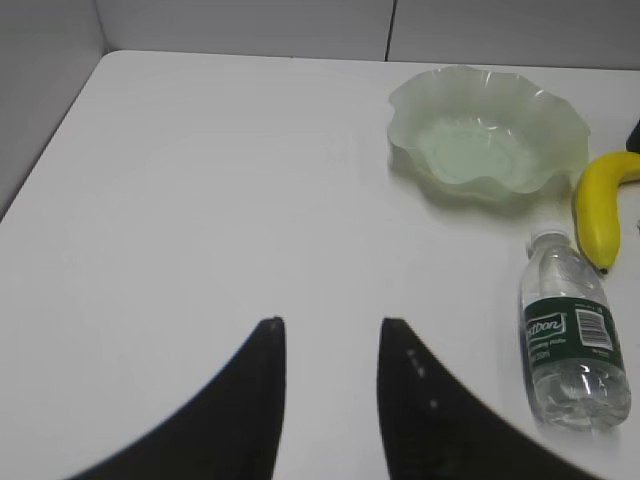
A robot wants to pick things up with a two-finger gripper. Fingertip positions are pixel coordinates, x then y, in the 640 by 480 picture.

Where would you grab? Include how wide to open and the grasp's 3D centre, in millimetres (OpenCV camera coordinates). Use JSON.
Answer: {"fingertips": [[409, 193], [447, 174]], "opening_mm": 55, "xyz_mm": [112, -39, 505]}

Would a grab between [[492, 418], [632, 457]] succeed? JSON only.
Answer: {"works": false, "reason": "misses"}

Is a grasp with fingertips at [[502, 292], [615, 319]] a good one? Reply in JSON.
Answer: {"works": true}

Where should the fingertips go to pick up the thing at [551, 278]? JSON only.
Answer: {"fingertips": [[501, 292], [617, 324]]}

